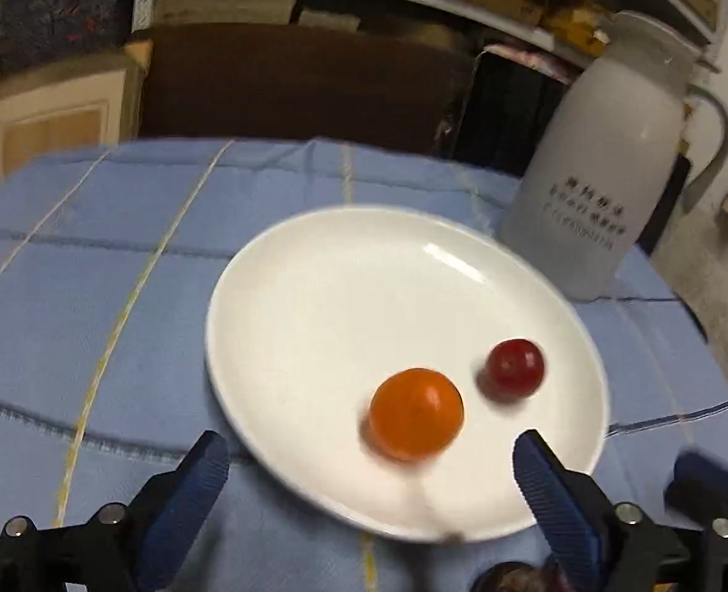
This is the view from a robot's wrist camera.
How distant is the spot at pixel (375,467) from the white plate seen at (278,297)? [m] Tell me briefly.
Somewhere around 0.124 m.
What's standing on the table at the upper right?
A pale grey jug with a handle
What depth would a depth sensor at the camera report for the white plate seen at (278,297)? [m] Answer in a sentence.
It's 0.244 m away.
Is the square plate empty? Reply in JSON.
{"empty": false, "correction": "The plate is round, not square, and it holds two small round items."}
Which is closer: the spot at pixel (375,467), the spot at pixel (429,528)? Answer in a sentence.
Pretty sure it's the spot at pixel (429,528).
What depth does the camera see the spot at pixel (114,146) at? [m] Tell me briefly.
Around 0.406 m.
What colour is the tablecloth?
The tablecloth is blue with yellow and dark lines.
